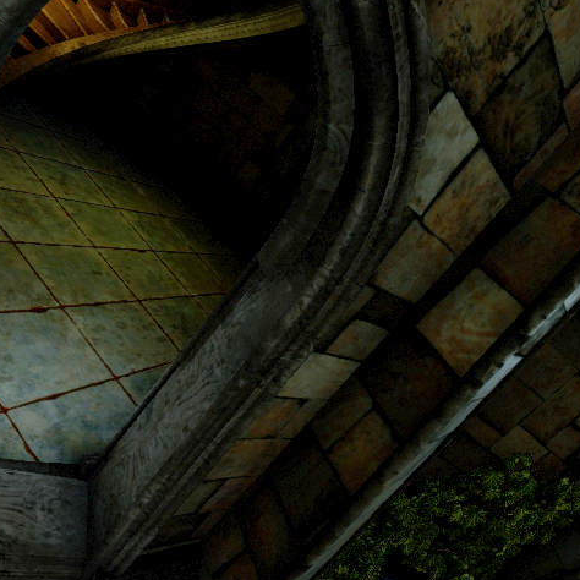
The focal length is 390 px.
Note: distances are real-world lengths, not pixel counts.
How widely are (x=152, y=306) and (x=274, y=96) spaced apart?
6242mm

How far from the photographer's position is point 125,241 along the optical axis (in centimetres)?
682

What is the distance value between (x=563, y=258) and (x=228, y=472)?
253cm

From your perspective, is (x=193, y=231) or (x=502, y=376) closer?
(x=502, y=376)

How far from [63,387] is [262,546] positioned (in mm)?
2543

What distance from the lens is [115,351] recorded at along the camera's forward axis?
4.80 meters

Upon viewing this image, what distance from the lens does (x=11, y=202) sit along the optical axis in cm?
575

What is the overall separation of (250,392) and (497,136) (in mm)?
1829

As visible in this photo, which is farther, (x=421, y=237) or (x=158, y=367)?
(x=158, y=367)

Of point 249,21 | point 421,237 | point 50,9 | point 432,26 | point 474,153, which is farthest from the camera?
point 50,9

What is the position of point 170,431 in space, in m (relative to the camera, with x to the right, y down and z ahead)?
(-0.75, 0.91, 2.50)

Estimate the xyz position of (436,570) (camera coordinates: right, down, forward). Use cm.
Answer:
(183, 352, 452)

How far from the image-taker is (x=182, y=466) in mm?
2408

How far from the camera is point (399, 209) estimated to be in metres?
1.75

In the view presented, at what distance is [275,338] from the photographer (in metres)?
2.02

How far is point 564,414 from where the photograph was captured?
407 cm

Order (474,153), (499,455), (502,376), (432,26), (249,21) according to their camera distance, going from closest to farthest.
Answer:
(432,26) → (474,153) → (502,376) → (499,455) → (249,21)

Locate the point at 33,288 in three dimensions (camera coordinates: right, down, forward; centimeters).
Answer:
(-295, 1, 479)

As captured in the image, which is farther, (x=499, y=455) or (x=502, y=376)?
(x=499, y=455)

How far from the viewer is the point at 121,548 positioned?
2652mm

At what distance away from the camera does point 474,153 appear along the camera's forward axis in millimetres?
1893

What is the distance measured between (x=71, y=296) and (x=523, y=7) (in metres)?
5.17

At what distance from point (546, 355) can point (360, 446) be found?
8.64 ft
